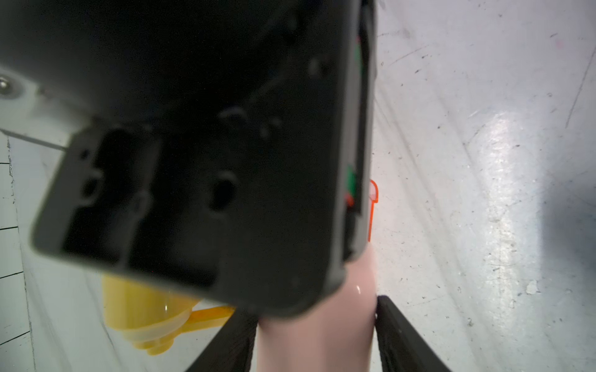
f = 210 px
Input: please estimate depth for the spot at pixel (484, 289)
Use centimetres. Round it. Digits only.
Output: 14
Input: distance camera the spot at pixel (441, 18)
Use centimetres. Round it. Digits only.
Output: 13
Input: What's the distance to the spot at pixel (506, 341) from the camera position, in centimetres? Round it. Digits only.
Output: 14
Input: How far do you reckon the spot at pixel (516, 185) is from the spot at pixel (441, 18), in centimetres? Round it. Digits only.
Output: 11
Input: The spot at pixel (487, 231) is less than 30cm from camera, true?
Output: Yes.
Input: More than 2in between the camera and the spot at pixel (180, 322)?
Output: Yes.
